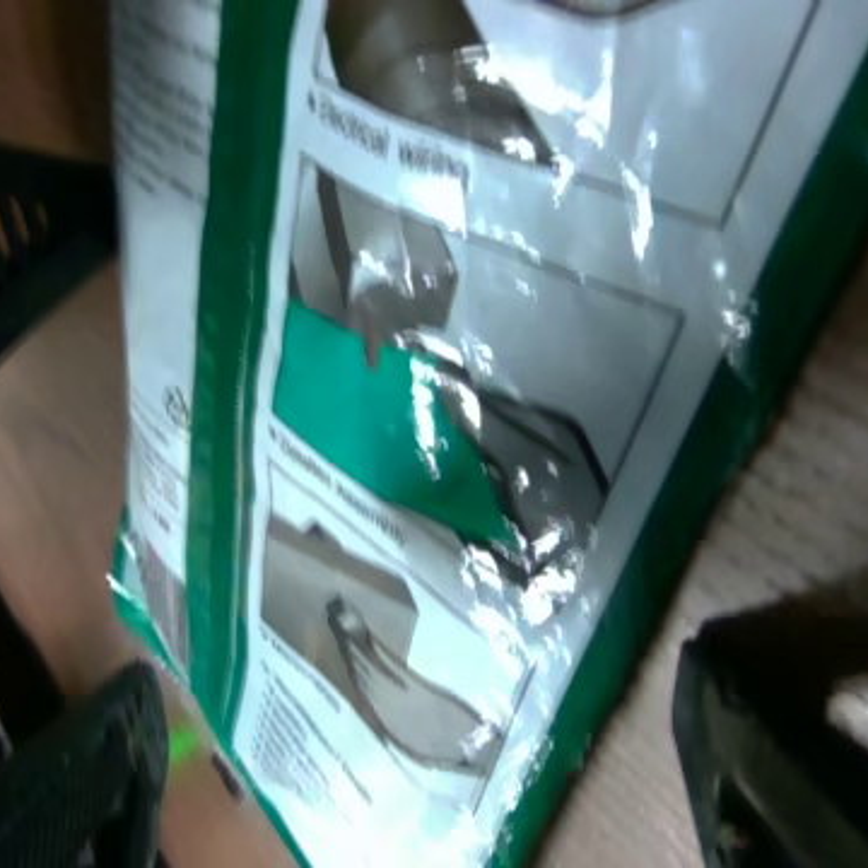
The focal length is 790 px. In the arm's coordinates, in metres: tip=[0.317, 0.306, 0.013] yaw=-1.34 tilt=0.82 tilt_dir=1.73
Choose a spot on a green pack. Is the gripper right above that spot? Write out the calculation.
Green pack: pixel (505, 213)
Where the gripper would land: (484, 665)
Offset right in the picture: about 0.001 m
Offset up in the picture: about 0.058 m
Picture right, in the arm's axes = (cos(yaw), sin(yaw)) = (cos(-1.34), sin(-1.34)) = (0.229, -0.973)
Picture up, in the arm's axes = (-sin(yaw), cos(yaw)) = (0.973, 0.229)
Move = offset right * picture right + offset up * picture up = 0.001 * (0.229, -0.973) + 0.058 * (0.973, 0.229) = (0.057, 0.012) m
New position = tip + move = (0.317, 0.306) + (0.057, 0.012) = (0.374, 0.318) m
Distance to move = sqrt(0.057^2 + 0.012^2) = 0.058 m
Lined up (within 0.02 m)? 0.058 >= 0.02, so no
